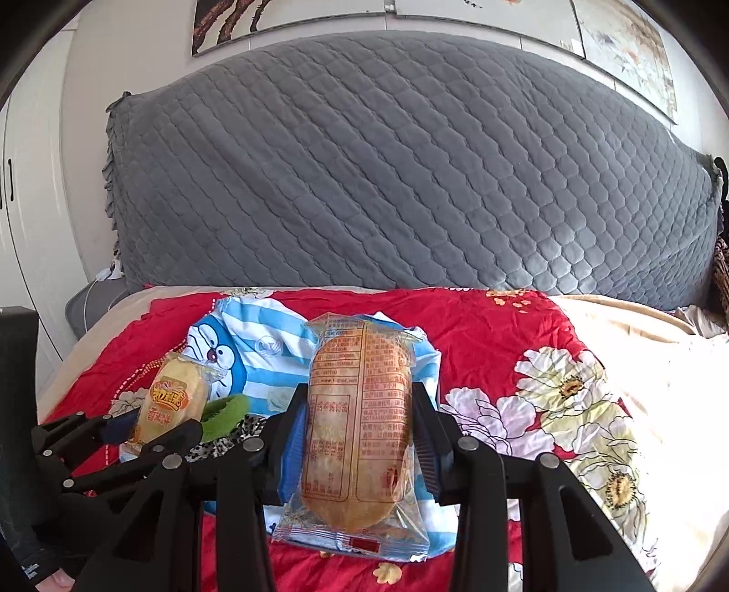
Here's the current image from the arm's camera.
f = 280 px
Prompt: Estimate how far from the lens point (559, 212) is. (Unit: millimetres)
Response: It's about 450 mm away.

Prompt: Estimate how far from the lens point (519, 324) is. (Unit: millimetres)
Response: It's about 366 mm away.

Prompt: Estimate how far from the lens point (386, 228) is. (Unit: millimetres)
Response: It's about 514 mm away.

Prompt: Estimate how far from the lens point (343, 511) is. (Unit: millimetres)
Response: It's about 77 mm away.

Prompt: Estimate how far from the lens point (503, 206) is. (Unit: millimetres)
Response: It's about 468 mm away.

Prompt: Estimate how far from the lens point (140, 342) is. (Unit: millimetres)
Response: It's about 378 mm away.

